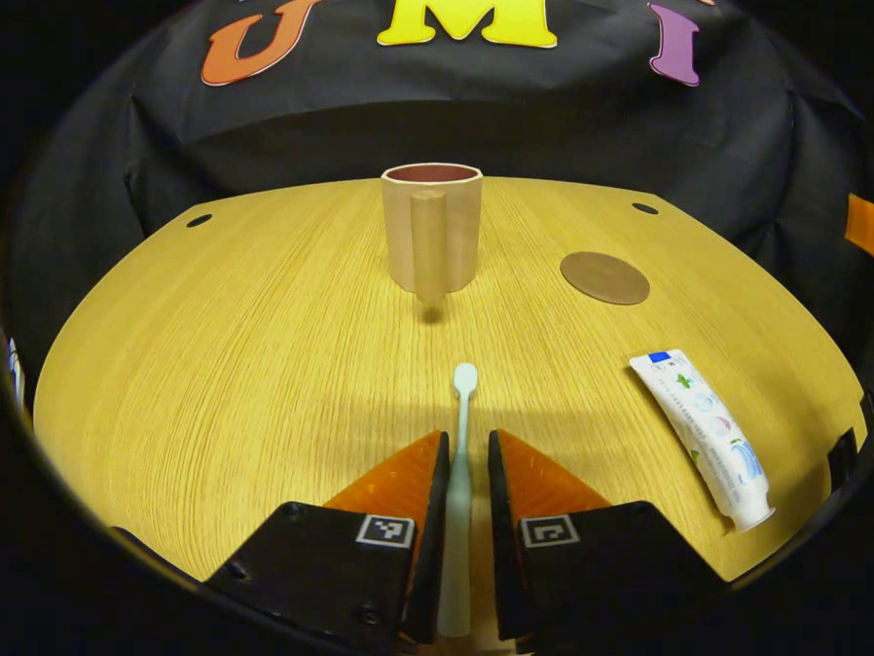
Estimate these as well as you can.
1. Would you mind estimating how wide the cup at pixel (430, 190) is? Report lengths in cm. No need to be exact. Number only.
7
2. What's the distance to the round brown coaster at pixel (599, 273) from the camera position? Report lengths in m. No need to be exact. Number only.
0.28
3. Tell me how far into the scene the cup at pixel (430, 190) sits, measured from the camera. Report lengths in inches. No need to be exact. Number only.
7
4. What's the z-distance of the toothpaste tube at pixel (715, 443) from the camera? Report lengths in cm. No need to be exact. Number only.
12
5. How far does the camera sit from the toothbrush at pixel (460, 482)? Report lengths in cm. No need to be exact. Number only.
11
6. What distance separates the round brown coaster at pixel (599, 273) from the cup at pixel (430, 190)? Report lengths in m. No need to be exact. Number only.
0.18
